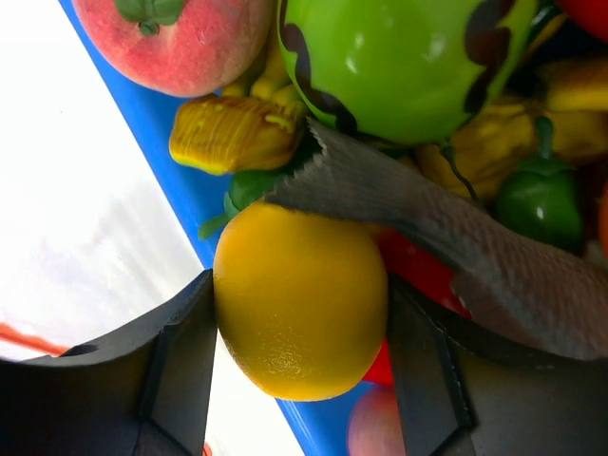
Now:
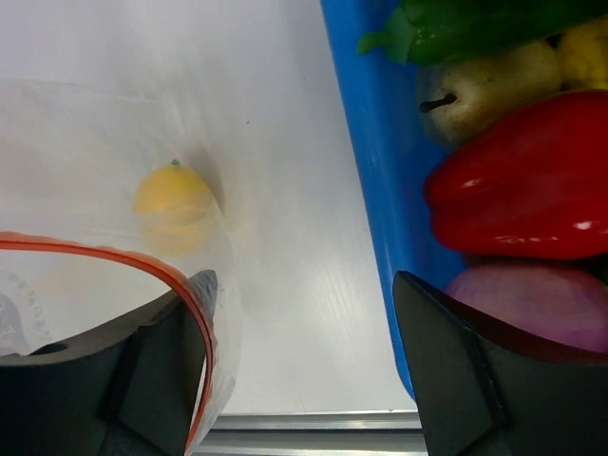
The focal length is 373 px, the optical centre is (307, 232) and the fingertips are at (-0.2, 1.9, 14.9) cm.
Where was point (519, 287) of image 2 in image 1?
[390, 426]
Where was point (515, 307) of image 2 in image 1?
[386, 450]
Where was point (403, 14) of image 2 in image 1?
[230, 200]
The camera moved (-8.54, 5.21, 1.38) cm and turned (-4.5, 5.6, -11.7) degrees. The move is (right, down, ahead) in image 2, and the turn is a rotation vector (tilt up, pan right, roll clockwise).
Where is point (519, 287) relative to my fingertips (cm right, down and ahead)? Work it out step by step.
Same point in image 1: (390, 426)
Lens distortion: small
With the camera's turn undone = (390, 426) rotated by (4.5, -5.6, 11.7) degrees = (314, 397)
Shift in x = 314 − 519 = -205 px
Pixels from centre = 314 − 307 = 7 px
Depth = (focal length × move right − pixels from centre × move ahead) ÷ shift = (373 × (-8.54) − 7 × 1.38) ÷ (-205) = (-3185.42 − 9.66) ÷ (-205) = -3195.08 ÷ (-205) = 15.6 cm
Right of the camera = (x − centre x) × depth ÷ focal length = (519 − 307) × 15.6 ÷ 373 = 8.9 cm
Down from the camera = (y − centre y) × depth ÷ focal length = (287 − 232) × 15.6 ÷ 373 = 2.3 cm
Offset = (right, down, depth) − fingertips = (8.9, 2.3, 15.6) − (-0.2, 1.9, 14.9) = (9.1, 0.4, 0.7) cm
Would the fingertips close on that exact spot? no
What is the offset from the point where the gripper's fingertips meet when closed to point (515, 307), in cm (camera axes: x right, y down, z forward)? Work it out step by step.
Same point in image 1: (386, 450)
Lens distortion: small
With the camera's turn undone = (386, 450) rotated by (4.5, -5.6, 11.7) degrees = (306, 418)
Shift in x = 306 − 515 = -209 px
Pixels from centre = 306 − 307 = -1 px
Depth = (focal length × move right − pixels from centre × move ahead) ÷ shift = (373 × (-8.54) − (-1) × 1.38) ÷ (-209) = (-3185.42 − (-1.38)) ÷ (-209) = -3184.04 ÷ (-209) = 15.2 cm
Right of the camera = (x − centre x) × depth ÷ focal length = (515 − 307) × 15.2 ÷ 373 = 8.5 cm
Down from the camera = (y − centre y) × depth ÷ focal length = (307 − 232) × 15.2 ÷ 373 = 3.1 cm
Offset = (right, down, depth) − fingertips = (8.5, 3.1, 15.2) − (-0.2, 1.9, 14.9) = (8.7, 1.2, 0.3) cm
Would the fingertips close on that exact spot? no
